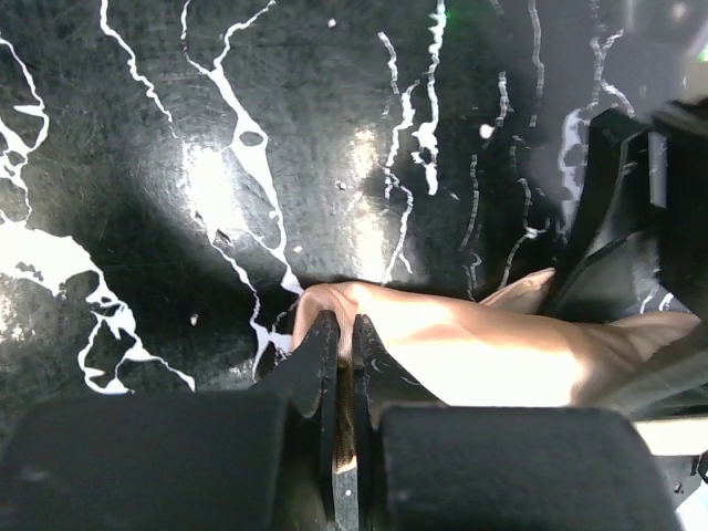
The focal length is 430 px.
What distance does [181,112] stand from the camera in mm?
116

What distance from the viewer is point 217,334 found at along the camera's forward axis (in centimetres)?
13.7

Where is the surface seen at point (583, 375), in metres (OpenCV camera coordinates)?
(0.097, 0.045, 0.182)

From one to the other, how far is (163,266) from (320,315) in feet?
0.163

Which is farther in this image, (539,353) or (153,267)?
(539,353)

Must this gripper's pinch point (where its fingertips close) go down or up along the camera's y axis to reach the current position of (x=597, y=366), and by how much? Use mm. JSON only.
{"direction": "down", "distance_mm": 23}

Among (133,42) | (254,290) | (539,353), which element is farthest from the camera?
(539,353)

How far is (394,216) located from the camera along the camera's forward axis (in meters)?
0.161

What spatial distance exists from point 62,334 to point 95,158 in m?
0.048

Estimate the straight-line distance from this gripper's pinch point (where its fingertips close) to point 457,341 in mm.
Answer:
41

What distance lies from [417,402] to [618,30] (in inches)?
8.45

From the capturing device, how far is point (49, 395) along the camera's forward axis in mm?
116

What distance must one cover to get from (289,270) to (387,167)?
0.051 meters

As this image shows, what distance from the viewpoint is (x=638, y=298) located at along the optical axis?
202 mm

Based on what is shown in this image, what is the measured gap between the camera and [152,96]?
0.111 metres

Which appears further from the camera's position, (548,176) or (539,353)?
(548,176)

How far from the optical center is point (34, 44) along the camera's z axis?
0.097 meters

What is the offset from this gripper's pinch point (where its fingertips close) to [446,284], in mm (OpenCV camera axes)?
(40, -13, 34)

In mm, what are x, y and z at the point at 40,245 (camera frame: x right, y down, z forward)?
(-79, -6, 107)

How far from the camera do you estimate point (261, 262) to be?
0.138m

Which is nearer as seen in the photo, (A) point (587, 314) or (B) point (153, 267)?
(B) point (153, 267)

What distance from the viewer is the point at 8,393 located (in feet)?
0.365

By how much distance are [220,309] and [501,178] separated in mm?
127

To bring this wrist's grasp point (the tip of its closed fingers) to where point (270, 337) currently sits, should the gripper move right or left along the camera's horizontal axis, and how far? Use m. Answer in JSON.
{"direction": "left", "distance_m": 0.027}

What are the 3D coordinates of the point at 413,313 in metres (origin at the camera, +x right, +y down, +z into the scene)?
(0.021, 0.016, 0.159)

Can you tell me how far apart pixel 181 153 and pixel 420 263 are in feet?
0.317

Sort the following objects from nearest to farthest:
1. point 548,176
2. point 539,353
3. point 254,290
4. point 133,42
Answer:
point 133,42, point 254,290, point 539,353, point 548,176
